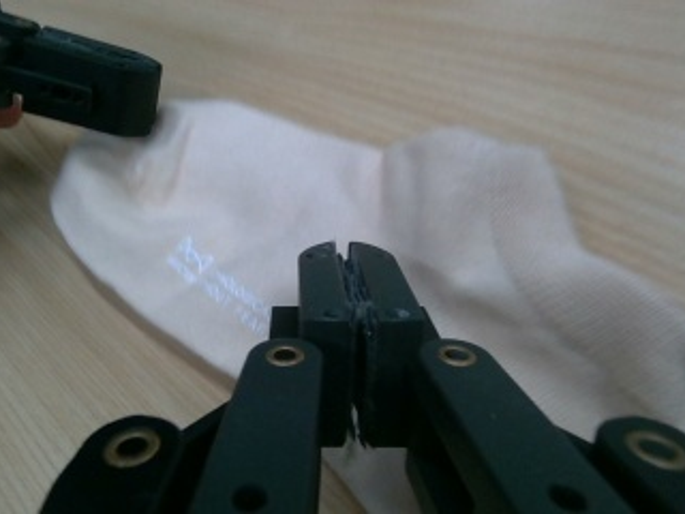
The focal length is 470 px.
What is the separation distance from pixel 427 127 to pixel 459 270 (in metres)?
0.06

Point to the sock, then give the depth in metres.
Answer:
(281, 215), 0.136 metres

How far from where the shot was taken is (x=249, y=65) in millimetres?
199

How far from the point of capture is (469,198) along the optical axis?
12.8 centimetres

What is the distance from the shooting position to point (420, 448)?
7.2 cm

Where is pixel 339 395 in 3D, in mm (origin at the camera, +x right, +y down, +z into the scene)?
(-1, 22, 76)

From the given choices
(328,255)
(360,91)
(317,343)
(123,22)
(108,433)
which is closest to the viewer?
(108,433)

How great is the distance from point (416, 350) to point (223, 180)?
10.3 cm

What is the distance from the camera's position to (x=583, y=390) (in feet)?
0.34

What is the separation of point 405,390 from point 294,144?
104 millimetres

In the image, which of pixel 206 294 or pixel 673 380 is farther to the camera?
pixel 206 294

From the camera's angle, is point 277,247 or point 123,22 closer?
point 277,247

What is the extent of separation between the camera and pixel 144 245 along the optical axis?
14.9 centimetres

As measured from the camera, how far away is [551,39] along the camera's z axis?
0.17 metres

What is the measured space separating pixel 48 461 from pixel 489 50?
19.3cm

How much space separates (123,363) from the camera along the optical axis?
0.13m

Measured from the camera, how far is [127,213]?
0.16 meters

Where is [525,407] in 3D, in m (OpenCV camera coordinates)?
(0.023, 0.019, 0.060)
